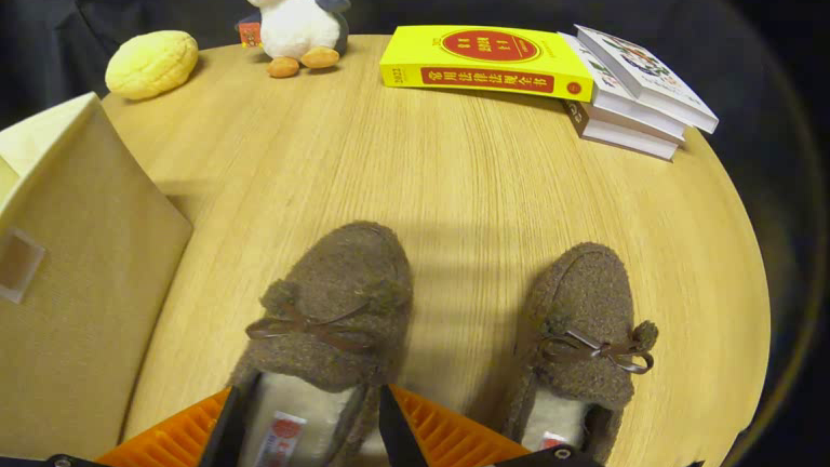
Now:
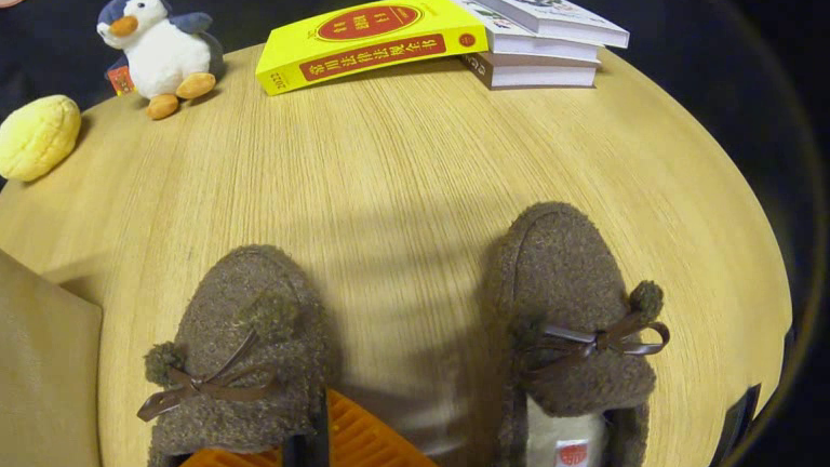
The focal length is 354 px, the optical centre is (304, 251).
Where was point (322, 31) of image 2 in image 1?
[447, 42]
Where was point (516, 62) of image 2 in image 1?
[610, 119]
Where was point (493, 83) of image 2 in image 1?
[584, 132]
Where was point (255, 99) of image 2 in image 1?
[371, 85]
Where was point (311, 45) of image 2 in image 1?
[435, 53]
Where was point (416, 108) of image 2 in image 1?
[514, 134]
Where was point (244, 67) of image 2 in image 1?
[365, 52]
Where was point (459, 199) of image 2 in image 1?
[527, 220]
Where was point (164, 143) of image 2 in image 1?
[279, 100]
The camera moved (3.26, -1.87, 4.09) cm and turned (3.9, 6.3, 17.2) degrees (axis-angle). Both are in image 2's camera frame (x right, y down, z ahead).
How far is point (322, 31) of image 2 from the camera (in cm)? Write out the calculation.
Match in image 1: (447, 42)
Lens distortion: too large to triangulate
Depth ≈ 36.9 cm
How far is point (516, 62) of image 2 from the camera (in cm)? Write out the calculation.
Match in image 1: (610, 119)
Lens distortion: too large to triangulate
Depth ≈ 27.3 cm
